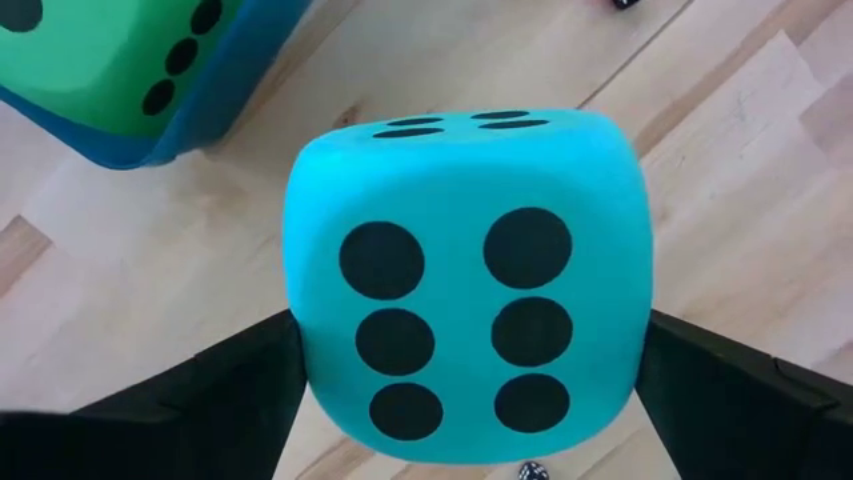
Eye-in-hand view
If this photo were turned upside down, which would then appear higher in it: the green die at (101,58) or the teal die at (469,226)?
the teal die
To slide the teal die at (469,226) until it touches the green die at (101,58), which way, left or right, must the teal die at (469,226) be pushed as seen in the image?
left
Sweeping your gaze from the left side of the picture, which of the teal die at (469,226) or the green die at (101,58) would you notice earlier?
the green die
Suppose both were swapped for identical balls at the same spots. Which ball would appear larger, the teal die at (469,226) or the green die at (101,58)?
the teal die
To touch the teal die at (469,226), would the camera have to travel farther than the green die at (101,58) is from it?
no
